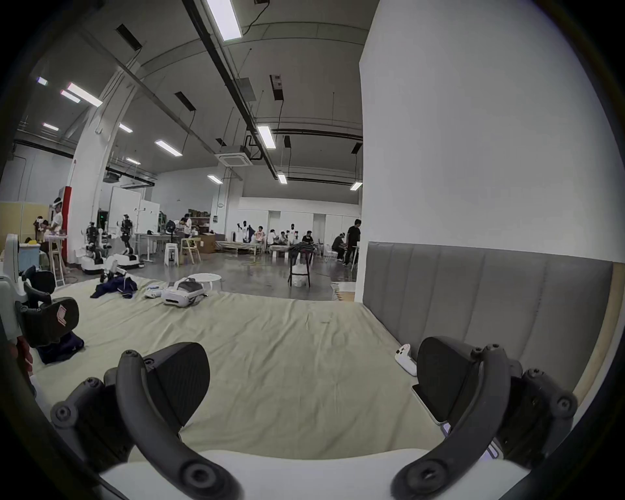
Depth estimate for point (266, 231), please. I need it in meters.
7.79 m
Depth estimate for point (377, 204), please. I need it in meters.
1.15 m
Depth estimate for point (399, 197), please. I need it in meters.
0.82 m
